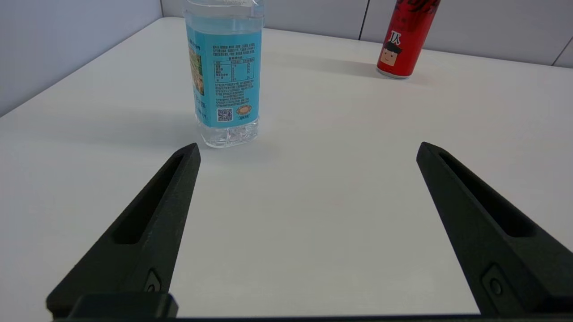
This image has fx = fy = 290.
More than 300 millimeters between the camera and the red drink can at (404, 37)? Yes
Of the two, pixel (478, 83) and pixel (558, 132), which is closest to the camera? pixel (558, 132)
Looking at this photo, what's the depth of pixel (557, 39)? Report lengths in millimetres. 562
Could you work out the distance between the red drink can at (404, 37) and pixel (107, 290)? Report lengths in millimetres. 460
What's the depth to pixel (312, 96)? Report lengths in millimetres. 381
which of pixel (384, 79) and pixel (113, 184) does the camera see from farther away pixel (384, 79)
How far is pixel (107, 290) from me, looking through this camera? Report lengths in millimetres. 60
